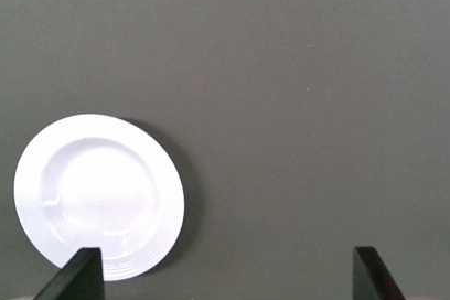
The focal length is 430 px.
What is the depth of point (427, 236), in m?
0.545
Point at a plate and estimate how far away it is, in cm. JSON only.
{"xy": [96, 182], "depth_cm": 55.3}
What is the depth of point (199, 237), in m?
0.567
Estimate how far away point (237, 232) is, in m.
0.562
